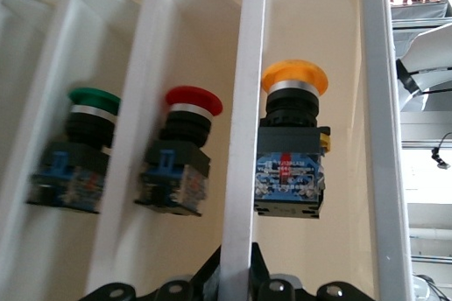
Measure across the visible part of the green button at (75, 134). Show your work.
Physical size ≈ 7.4 cm
Endpoints: (62, 207), (85, 87)
Size in the image = √((85 - 62)² + (207 - 87)²) = 122 px
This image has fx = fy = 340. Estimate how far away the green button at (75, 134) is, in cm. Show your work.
Depth = focal length · physical size / size in the image = 340 · 7.4 / 122 = 20.6 cm
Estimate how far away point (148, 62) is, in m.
0.194
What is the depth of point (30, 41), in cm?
25.1
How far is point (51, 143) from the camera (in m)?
0.203
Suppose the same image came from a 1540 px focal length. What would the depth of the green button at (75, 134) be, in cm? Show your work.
Depth = focal length · physical size / size in the image = 1540 · 7.4 / 122 = 93.4 cm
